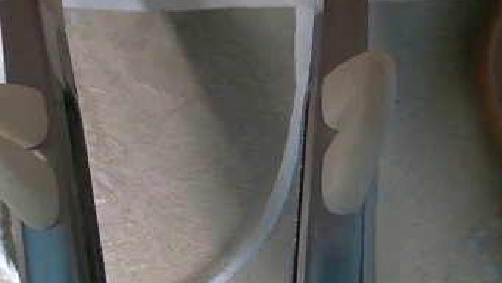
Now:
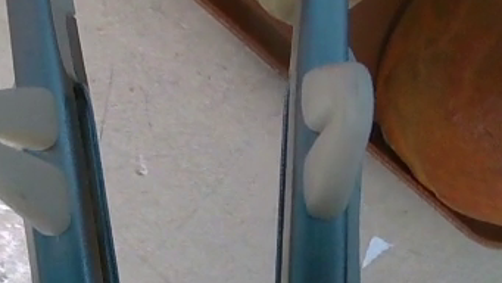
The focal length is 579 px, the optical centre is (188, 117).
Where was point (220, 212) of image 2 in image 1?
out of view
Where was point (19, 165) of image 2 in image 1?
moved
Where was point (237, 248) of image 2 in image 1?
out of view
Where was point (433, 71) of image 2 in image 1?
out of view
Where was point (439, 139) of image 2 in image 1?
out of view
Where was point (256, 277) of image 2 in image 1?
out of view
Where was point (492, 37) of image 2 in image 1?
out of view
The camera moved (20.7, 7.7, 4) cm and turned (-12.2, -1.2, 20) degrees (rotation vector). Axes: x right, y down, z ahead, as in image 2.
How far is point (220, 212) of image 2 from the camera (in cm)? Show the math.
In image 1: out of view, so can't triangulate
Depth by eye ≈ 20.4 cm
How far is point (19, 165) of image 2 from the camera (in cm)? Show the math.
In image 1: it moved, so can't triangulate
Depth by eye ≈ 6.8 cm
